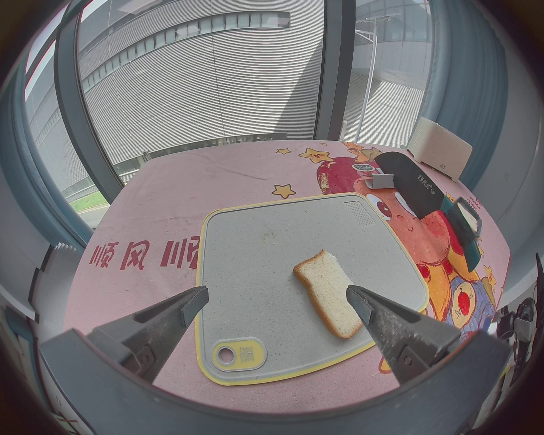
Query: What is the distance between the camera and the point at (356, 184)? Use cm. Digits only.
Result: 25.4
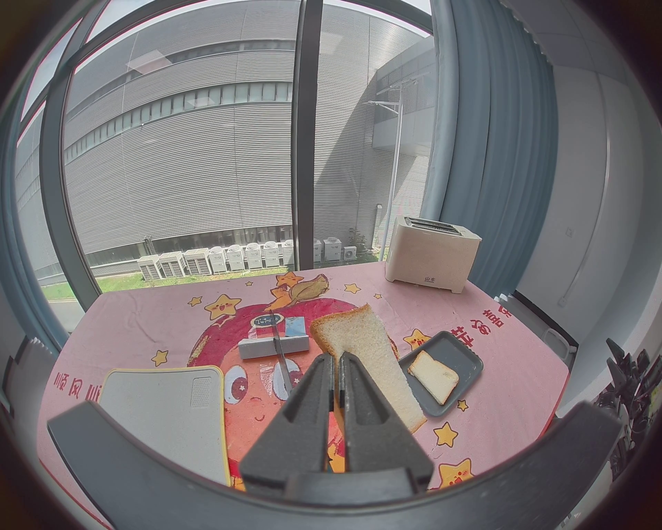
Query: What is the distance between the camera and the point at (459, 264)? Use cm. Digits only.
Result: 40.3
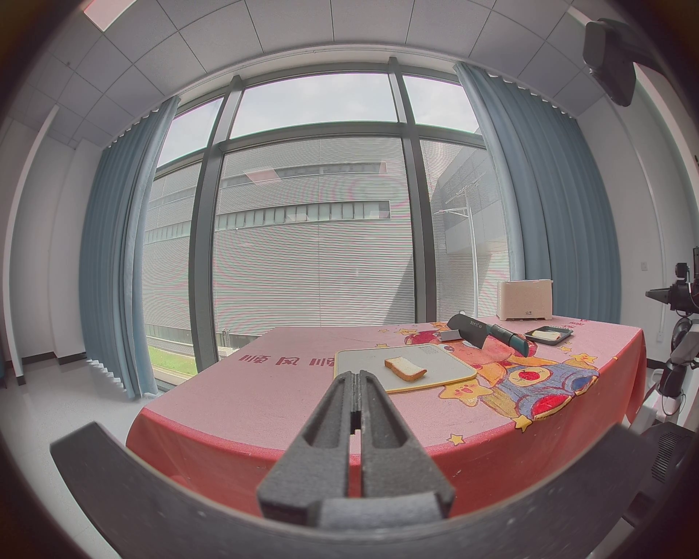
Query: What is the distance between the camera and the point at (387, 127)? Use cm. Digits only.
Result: 106.3
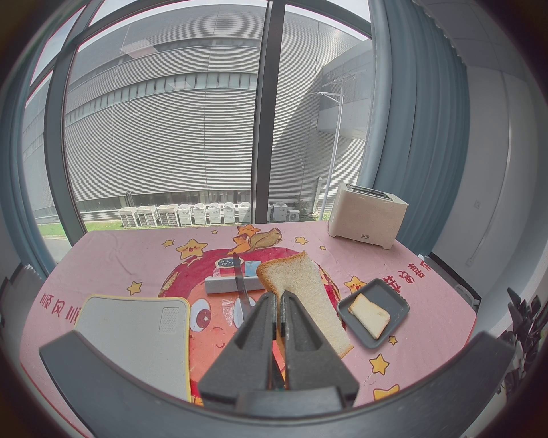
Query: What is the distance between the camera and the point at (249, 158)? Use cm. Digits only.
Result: 68.9
